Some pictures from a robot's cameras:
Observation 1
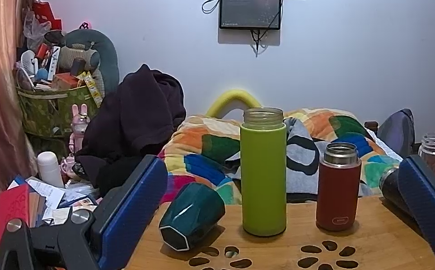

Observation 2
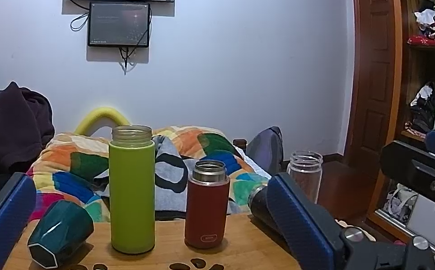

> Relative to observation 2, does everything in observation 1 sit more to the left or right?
right
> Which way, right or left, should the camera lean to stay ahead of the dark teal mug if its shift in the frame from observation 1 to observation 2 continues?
left
